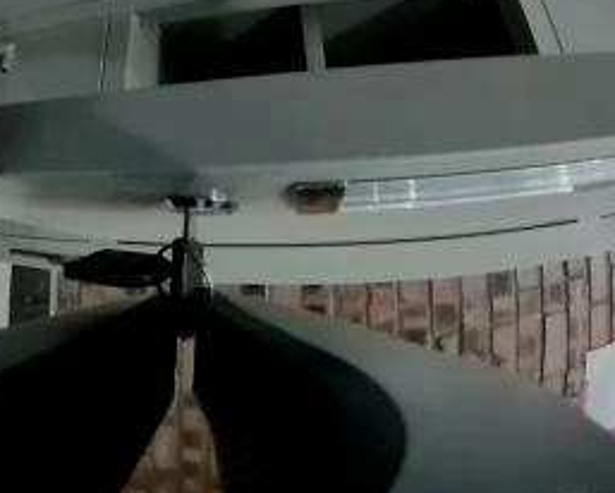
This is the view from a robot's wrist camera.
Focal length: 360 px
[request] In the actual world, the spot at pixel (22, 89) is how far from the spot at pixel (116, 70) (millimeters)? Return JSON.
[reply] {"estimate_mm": 127}
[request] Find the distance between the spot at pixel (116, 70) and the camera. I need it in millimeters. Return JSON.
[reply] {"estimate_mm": 297}
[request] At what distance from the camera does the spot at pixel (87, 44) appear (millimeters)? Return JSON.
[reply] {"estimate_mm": 295}
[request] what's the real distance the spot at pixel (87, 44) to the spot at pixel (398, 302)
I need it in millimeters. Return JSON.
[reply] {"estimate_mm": 724}
